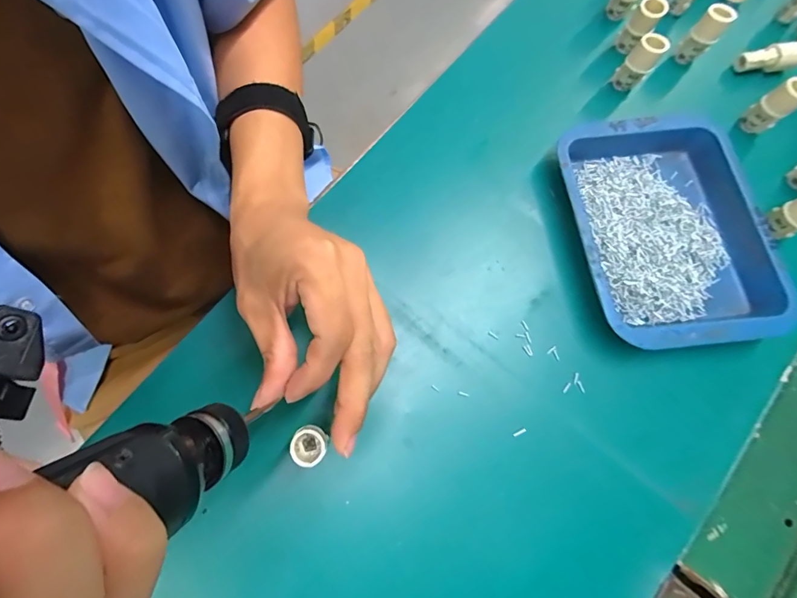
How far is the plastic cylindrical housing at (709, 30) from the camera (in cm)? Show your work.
Edges: (728, 5), (678, 63)
Physical size ~ 6.0 cm
Size in the image = sqrt((728 - 678)**2 + (63 - 5)**2) = 77 px
Focal length ~ 430 px
Distance from the camera = focal length * physical size / size in the image = 430 * 6.0 / 77 = 33.5 cm
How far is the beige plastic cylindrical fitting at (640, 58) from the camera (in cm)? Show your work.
Edges: (662, 35), (616, 90)
Physical size ~ 5.5 cm
Size in the image = sqrt((662 - 616)**2 + (90 - 35)**2) = 72 px
Distance from the camera = focal length * physical size / size in the image = 430 * 5.5 / 72 = 32.8 cm
